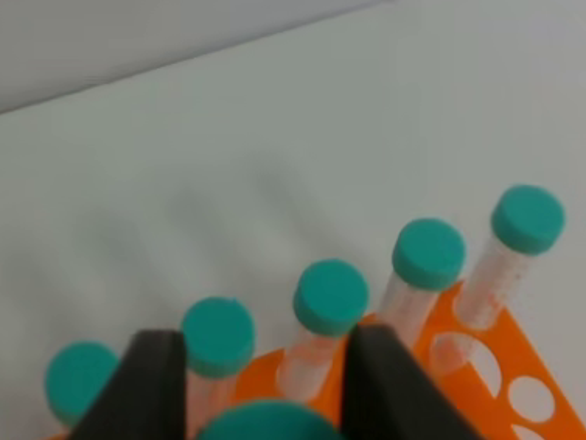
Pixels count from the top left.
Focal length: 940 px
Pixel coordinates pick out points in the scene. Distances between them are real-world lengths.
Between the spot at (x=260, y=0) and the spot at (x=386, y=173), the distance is 10.0 cm.
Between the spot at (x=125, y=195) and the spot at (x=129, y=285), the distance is 4.0 cm.
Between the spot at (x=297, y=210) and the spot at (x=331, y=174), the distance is 2.4 cm.
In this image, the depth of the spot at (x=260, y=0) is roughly 42.1 cm.
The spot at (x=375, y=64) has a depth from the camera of 42.7 cm.
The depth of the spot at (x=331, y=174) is 38.6 cm.
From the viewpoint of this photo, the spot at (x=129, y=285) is 34.4 cm away.
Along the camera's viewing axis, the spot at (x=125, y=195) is 36.6 cm out.
